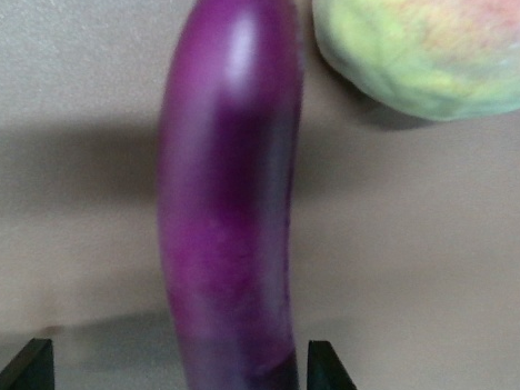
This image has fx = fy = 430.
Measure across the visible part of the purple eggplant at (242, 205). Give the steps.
Physical size ≈ 4.0 cm
Endpoints: (158, 205), (289, 205)
Size in pixels = 289 - 158 = 131 px
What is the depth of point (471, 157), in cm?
17.0
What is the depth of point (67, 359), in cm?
15.6
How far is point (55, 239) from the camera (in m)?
0.15
